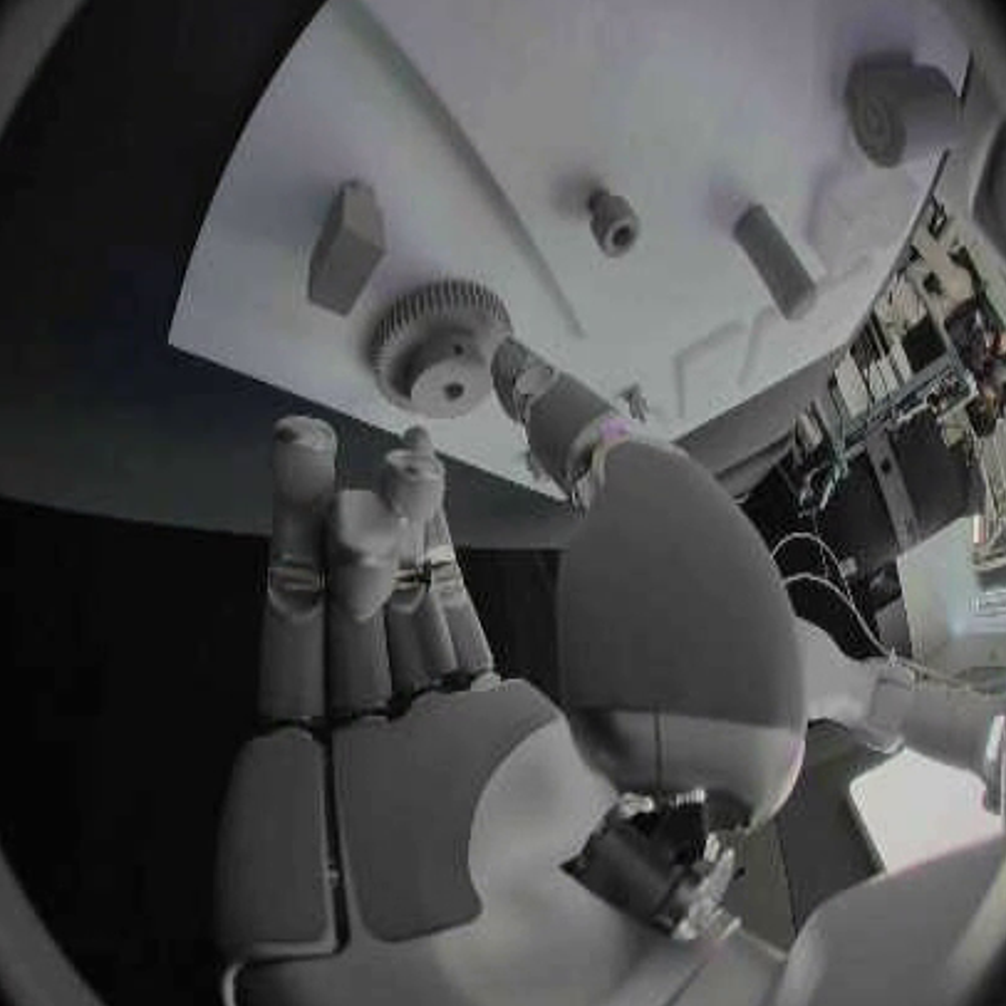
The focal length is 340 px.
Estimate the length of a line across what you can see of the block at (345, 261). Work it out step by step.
Real size ≈ 2.9 cm
Edges: (327, 311), (371, 189)
Size in pixels = sqrt((371 - 327)^2 + (311 - 189)^2) = 130 px
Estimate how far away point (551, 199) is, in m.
0.087
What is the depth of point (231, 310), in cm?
8.5
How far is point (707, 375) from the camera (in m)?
0.218
